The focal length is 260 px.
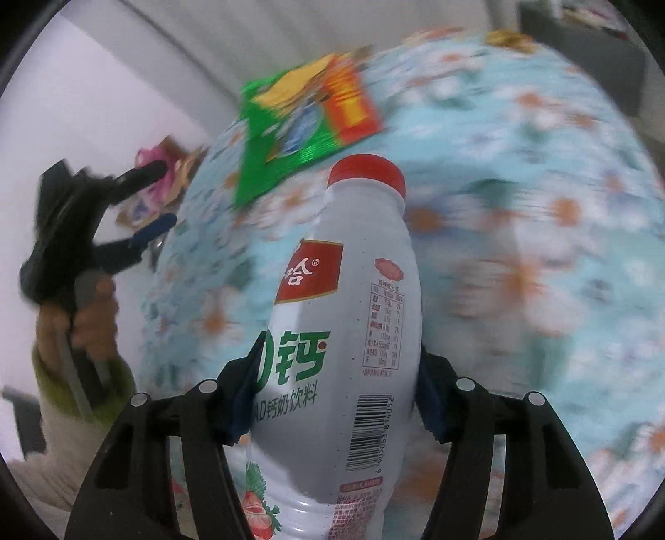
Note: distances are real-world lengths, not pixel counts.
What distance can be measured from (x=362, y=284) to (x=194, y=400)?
71mm

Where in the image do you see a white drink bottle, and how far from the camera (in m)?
(353, 315), 0.085 m

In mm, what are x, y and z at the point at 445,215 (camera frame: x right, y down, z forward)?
(69, -39, 150)

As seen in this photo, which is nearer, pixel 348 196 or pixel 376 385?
pixel 376 385

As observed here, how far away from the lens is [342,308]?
8.5cm

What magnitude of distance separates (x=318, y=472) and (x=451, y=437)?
1.71 inches

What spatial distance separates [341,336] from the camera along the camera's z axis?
0.081m

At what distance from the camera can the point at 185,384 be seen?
0.733ft

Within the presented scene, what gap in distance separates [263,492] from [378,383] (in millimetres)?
62

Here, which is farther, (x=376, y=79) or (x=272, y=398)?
(x=376, y=79)

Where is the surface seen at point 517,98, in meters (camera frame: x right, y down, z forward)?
(0.160, -0.159, 0.142)

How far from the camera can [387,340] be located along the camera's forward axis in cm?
8.5

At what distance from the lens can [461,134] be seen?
0.513 feet

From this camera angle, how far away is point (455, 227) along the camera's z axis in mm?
145

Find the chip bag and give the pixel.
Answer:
(286,137)

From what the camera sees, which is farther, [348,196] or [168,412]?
[348,196]

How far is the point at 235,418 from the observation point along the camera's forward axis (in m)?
0.070

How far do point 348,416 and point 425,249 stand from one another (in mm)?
112

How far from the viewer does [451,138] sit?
6.31 inches
